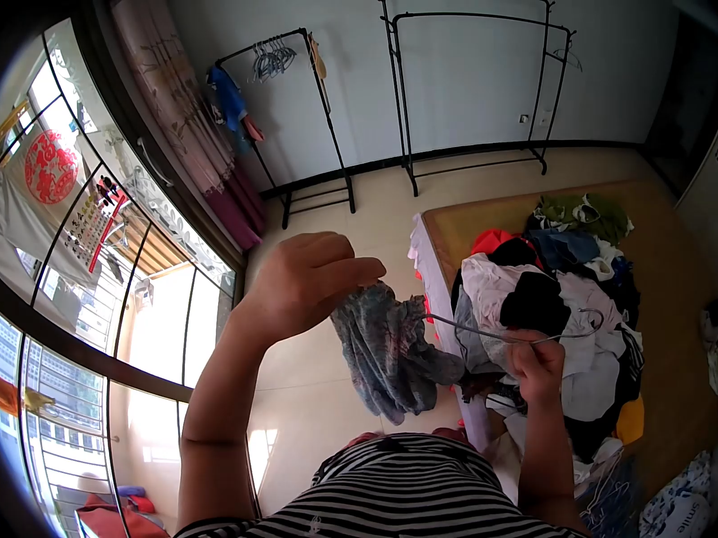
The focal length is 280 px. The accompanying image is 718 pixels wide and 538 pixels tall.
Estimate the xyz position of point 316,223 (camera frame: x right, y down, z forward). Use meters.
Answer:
(-0.305, -0.322, 1.916)

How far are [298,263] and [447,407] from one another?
134.3cm

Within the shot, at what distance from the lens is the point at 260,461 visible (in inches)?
46.05

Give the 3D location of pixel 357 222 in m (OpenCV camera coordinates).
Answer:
(-0.010, -0.308, 1.835)

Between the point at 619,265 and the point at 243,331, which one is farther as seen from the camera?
the point at 619,265

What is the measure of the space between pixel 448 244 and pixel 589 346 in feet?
2.126

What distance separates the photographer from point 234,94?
120.9cm

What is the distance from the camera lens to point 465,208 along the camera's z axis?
1.097 meters

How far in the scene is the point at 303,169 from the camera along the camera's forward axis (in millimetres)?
1989

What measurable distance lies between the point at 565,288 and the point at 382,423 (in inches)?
40.07

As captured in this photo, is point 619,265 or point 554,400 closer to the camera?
point 554,400

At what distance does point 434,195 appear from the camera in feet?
6.238

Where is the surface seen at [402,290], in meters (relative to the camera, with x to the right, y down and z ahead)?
(0.212, 0.105, 1.345)

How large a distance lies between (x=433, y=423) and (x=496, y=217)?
1.031 metres

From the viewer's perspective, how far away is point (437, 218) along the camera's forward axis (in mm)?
1108

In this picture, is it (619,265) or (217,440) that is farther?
(619,265)

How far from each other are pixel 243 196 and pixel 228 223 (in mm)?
243

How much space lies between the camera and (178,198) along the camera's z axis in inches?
47.07

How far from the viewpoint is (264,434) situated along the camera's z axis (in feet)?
4.145

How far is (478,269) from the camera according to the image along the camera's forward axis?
85.9 cm

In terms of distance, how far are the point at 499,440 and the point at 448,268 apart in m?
0.642
